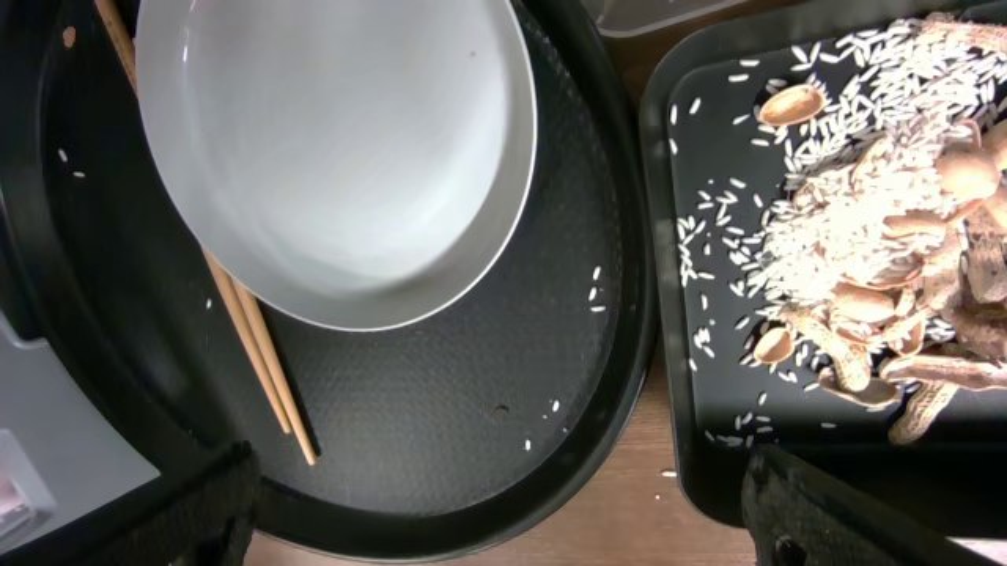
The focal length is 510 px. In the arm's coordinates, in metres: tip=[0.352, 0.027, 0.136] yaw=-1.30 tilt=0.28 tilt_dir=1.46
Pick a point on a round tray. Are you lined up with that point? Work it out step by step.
Round tray: at (452, 456)
Where the gripper would land: (583, 263)
Offset right in the picture ≈ -0.065 m
Offset up in the picture ≈ -0.117 m
Picture right, in the arm's axes = (cos(yaw), sin(yaw)) = (cos(-1.30), sin(-1.30)) = (0.267, -0.964)
Picture up, in the arm's axes = (-sin(yaw), cos(yaw)) = (0.964, 0.267)
Move = offset right · picture right + offset up · picture up = -0.065 · (0.267, -0.964) + (-0.117) · (0.964, 0.267) = (-0.130, 0.031) m
New position = tip + move = (0.352, 0.027) + (-0.130, 0.031) = (0.222, 0.058) m
Distance to move = √((-0.130)² + 0.031²) = 0.134 m
Lined up (within 0.02 m)? 0.134 ≥ 0.02, so no
